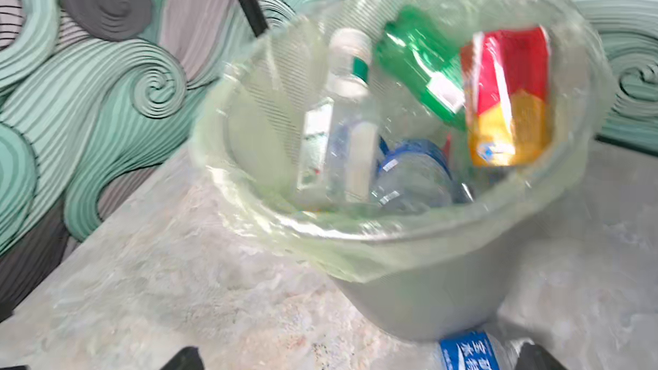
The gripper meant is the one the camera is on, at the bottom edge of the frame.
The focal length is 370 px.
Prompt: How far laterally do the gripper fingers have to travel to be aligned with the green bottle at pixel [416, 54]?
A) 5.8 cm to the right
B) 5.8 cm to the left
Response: A) 5.8 cm to the right

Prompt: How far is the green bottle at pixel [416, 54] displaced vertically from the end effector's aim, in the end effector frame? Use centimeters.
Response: 1.8 cm up

